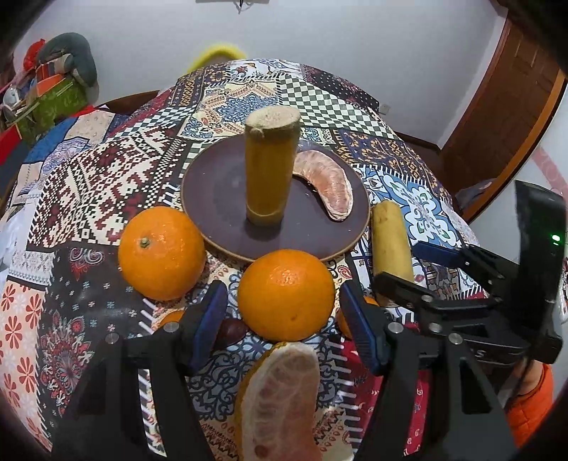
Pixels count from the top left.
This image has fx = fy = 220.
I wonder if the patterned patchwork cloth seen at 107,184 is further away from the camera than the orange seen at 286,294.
Yes.
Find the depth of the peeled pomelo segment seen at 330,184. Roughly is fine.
Approx. 222 millimetres.
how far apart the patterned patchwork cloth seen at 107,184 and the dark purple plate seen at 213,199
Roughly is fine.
Approx. 133 millimetres.
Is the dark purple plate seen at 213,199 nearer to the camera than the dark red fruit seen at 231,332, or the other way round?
The dark red fruit.
